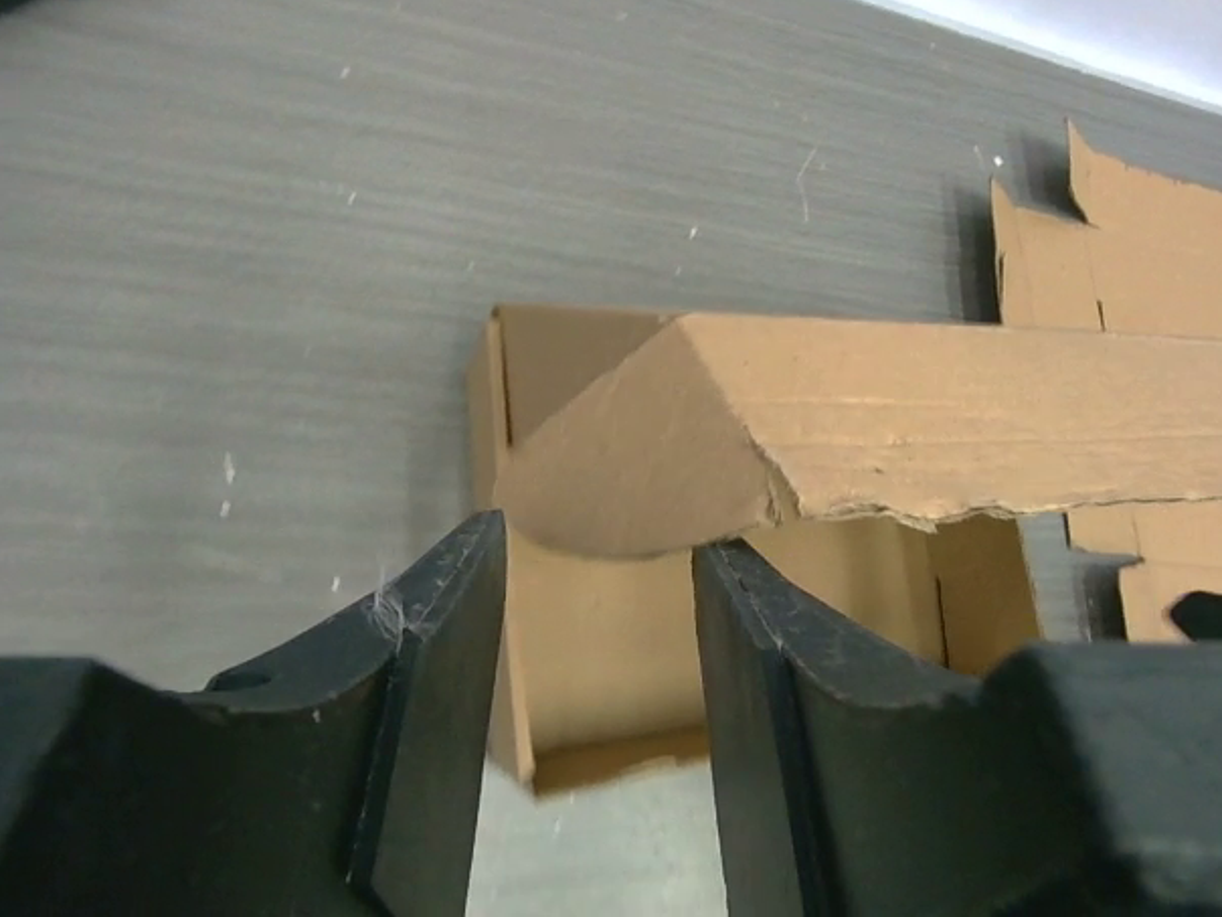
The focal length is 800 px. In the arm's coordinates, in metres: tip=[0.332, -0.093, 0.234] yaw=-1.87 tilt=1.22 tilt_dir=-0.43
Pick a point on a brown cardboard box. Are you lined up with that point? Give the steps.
Brown cardboard box: pixel (640, 436)
Where the gripper would land, going straight down: (562, 542)
Gap right in the picture ≈ 0.010 m
Gap up in the picture ≈ 0.019 m
Picture right, in the arm's axes = (cos(yaw), sin(yaw)) = (cos(-1.87), sin(-1.87)) = (-0.295, -0.956)
Picture up, in the arm's axes = (-sin(yaw), cos(yaw)) = (0.956, -0.295)
Move = gap right × picture right + gap up × picture up = 0.010 × (-0.295, -0.956) + 0.019 × (0.956, -0.295) = (0.015, -0.015) m
Goal = tip + move = (0.332, -0.093) + (0.015, -0.015) = (0.347, -0.108) m
Distance to move = √(0.015² + (-0.015)²) = 0.021 m
Lined up (within 0.02 m)? 0.021 ≥ 0.02, so no
